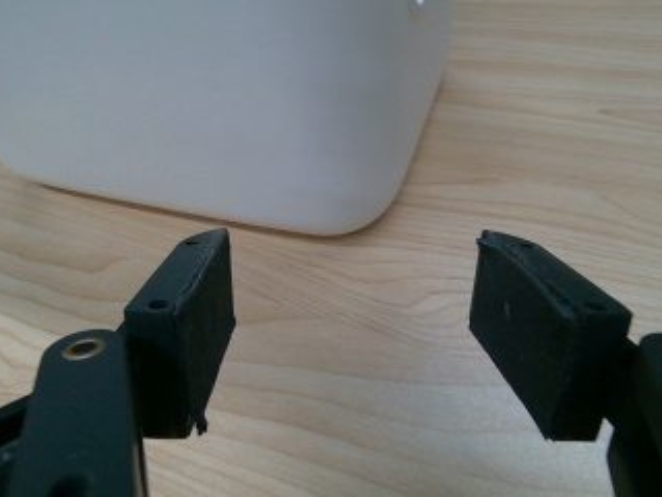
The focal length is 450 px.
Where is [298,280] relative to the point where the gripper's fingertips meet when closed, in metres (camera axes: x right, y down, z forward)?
(-0.019, 0.006, 0.088)

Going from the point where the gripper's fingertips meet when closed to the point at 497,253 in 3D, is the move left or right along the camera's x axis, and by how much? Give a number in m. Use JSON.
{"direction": "right", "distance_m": 0.030}

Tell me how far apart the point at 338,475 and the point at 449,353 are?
0.060 meters

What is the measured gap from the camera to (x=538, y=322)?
81 millimetres

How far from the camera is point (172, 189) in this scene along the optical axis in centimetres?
20.5

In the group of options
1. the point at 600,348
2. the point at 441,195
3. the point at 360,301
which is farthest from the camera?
the point at 441,195

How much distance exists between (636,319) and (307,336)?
12.3 centimetres

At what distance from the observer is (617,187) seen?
207mm

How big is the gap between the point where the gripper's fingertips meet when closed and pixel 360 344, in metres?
0.071

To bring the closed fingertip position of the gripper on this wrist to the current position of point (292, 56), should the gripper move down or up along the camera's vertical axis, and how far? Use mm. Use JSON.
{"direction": "up", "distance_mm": 64}

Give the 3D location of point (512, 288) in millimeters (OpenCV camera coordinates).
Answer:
(36, 8, 89)

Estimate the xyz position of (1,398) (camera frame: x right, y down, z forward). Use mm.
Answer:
(-141, 64, 185)

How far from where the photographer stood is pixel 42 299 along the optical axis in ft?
0.708

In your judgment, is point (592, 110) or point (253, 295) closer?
point (253, 295)

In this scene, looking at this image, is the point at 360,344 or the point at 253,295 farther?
the point at 253,295

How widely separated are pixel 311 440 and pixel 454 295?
0.262 ft

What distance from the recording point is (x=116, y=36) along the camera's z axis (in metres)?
0.139

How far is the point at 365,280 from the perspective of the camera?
0.195 meters

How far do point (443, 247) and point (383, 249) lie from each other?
0.026 m

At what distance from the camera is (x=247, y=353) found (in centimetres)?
18.2

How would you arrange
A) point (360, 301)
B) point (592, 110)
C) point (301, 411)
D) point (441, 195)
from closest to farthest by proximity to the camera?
point (301, 411)
point (360, 301)
point (441, 195)
point (592, 110)

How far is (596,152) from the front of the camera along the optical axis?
222 mm

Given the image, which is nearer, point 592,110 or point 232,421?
point 232,421

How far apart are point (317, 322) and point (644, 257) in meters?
0.134

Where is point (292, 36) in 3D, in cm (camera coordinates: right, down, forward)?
(-1.1, -5.9, 12.5)

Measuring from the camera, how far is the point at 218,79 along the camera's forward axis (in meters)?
0.143

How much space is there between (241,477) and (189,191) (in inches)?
4.76
